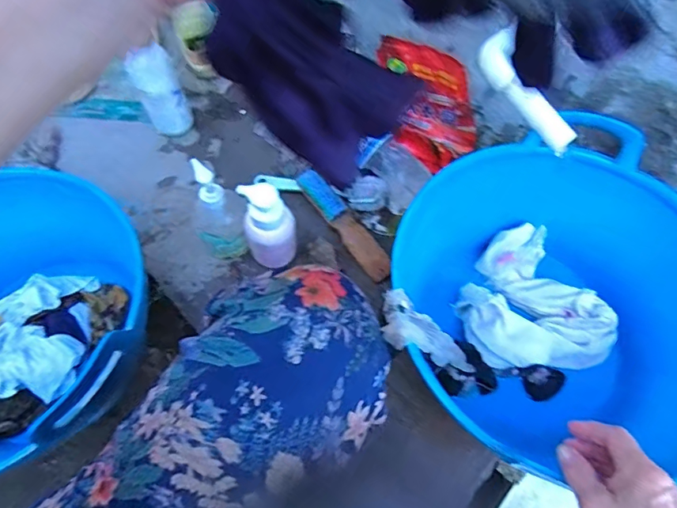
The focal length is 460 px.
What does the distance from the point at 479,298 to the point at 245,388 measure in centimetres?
42.7

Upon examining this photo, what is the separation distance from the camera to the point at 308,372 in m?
0.259

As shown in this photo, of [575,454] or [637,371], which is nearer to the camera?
[575,454]

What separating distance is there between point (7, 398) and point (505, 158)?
2.408ft

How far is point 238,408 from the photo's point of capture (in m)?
0.259

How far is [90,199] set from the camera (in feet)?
2.295

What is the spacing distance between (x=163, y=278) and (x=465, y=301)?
443 millimetres

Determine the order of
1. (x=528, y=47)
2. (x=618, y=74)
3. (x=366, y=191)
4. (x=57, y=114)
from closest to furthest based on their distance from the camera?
(x=528, y=47) < (x=618, y=74) < (x=366, y=191) < (x=57, y=114)

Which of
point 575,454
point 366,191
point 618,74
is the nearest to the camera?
point 575,454

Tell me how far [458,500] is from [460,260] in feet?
1.048

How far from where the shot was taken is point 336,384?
0.264 metres

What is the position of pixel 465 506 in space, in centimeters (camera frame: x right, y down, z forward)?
(16.1, 31.8, 57.9)

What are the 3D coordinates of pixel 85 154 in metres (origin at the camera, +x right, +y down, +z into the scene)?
(-0.433, -0.171, 0.807)

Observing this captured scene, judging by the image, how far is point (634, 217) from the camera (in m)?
0.585

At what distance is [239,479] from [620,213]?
56.7cm

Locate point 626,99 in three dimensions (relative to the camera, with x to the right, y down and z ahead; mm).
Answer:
(344, -184, 540)

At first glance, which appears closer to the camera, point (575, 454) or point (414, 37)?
point (575, 454)

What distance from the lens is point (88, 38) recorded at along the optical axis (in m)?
0.182

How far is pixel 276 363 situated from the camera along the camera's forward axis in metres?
0.259

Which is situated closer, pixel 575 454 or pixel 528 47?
pixel 528 47

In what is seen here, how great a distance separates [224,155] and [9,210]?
32.5cm

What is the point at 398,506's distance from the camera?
1.917ft

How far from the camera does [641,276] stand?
23.53 inches
